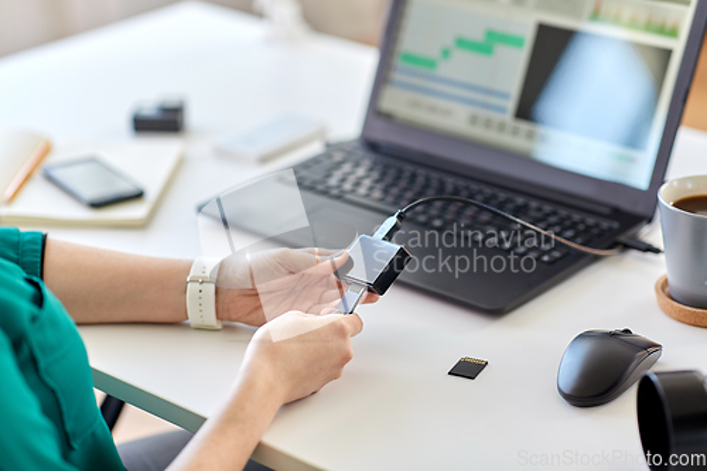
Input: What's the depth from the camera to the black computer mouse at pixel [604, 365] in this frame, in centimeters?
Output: 80.6 cm.
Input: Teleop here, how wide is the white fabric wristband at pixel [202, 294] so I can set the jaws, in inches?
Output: 0.9 in.
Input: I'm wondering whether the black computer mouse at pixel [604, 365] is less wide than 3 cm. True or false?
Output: False.
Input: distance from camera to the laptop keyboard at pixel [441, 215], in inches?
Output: 39.2 in.
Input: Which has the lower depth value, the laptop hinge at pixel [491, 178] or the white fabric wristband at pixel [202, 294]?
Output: The white fabric wristband.
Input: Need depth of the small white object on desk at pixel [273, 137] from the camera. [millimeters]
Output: 1219 mm.
